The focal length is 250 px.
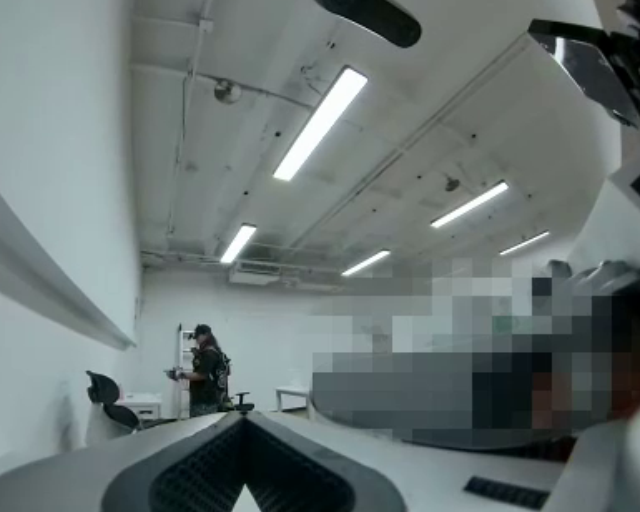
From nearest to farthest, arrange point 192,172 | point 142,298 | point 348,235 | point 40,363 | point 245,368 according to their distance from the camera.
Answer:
point 40,363, point 192,172, point 142,298, point 245,368, point 348,235

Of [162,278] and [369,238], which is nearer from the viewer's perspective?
[162,278]

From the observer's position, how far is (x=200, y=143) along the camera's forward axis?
7.910 ft

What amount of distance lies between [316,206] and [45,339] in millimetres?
3841

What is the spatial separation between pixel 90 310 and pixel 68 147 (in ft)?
3.702

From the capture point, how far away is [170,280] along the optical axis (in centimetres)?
448.8

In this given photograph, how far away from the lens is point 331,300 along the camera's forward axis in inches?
258.16

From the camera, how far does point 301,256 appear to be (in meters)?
5.804

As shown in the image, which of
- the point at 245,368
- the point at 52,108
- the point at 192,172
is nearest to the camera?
the point at 52,108

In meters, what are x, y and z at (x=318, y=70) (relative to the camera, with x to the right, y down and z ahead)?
(0.068, -1.514, 1.908)

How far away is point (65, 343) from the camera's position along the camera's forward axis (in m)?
0.907

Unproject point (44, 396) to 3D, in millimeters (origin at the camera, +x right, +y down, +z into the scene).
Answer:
(-1241, 642, 586)

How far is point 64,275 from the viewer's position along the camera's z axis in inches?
27.18

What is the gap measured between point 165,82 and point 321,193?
102.49 inches

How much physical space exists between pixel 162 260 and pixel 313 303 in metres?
3.714

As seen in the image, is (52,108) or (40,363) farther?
(40,363)

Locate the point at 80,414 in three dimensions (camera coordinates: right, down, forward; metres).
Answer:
(-1.591, 1.097, 0.992)

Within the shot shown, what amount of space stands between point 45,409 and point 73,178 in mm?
1132

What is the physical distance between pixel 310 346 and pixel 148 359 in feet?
11.683

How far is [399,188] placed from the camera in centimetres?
413.4

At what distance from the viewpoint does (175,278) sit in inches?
179.42

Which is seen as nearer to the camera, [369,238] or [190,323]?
[190,323]

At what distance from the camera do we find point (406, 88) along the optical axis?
240.3 cm
